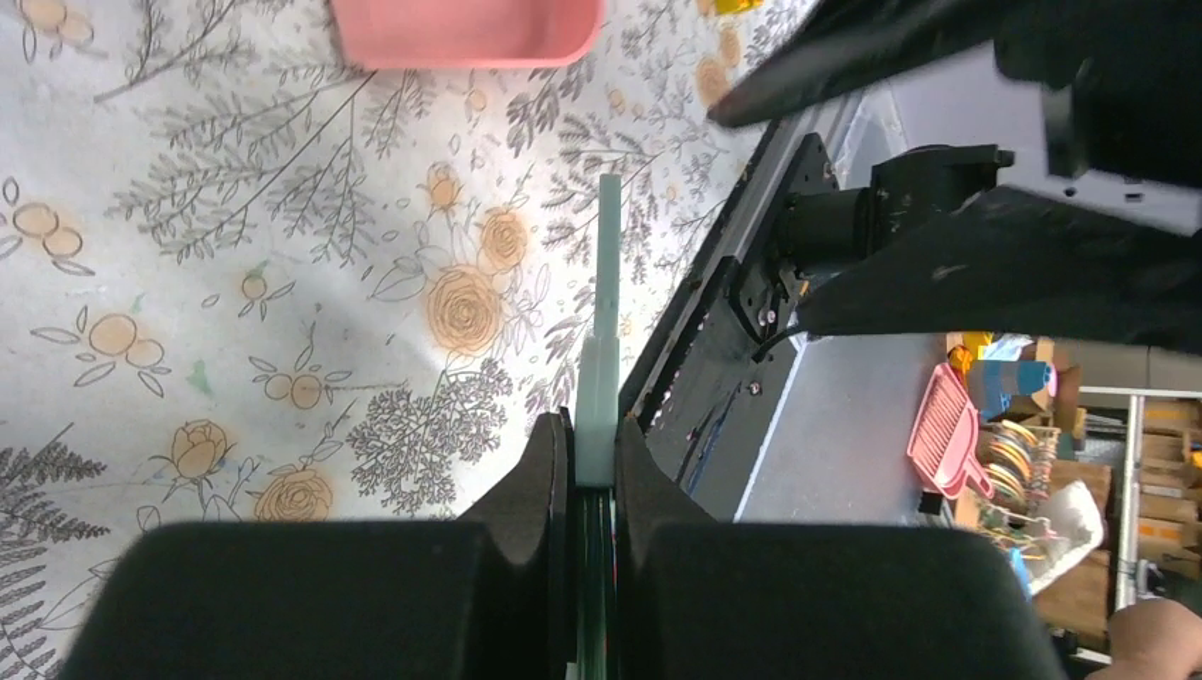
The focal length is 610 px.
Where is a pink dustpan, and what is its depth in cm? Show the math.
Pixel: (403, 34)
Edges: (340, 34), (596, 34)
Size in the image = 596 − 340 = 256 px
Physical size ≈ 11.7 cm
Distance from the camera = focal length × physical size / size in the image = 610 × 11.7 / 256 = 27.9 cm
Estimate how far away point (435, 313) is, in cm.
26.7
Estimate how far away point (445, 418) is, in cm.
27.2
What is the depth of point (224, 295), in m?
0.208
